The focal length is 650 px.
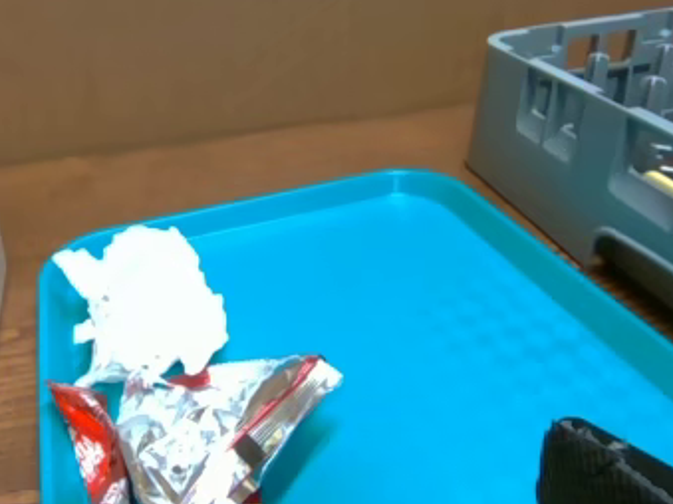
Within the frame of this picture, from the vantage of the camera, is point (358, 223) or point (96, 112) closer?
point (358, 223)

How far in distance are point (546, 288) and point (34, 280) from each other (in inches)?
12.84

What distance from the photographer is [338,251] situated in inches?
17.36

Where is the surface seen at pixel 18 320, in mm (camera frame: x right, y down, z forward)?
(-198, 43, 380)

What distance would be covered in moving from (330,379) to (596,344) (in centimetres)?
15.9

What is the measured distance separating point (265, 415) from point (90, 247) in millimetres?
209

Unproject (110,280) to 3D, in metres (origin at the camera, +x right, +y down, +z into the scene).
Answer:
(-0.116, 0.015, 0.319)

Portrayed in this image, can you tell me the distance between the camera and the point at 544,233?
1.527 ft

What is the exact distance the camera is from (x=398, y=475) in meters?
0.295

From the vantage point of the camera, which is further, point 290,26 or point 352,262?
point 290,26

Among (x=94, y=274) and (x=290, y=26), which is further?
(x=290, y=26)

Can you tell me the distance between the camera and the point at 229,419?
278 mm

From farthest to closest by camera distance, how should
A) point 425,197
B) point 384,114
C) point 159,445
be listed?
point 384,114 → point 425,197 → point 159,445

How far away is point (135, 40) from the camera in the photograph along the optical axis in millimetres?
546

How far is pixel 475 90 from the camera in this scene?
2.163 feet

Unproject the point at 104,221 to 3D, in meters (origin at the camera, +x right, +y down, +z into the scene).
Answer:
(-0.180, -0.024, 0.480)

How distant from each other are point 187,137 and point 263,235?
0.198m

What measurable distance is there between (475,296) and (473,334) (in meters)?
0.034

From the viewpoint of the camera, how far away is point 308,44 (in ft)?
1.934

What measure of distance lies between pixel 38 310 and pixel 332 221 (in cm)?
21.2

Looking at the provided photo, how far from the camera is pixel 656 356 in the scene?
13.69 inches

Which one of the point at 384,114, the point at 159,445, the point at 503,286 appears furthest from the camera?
the point at 384,114

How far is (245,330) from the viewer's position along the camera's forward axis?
0.372 m
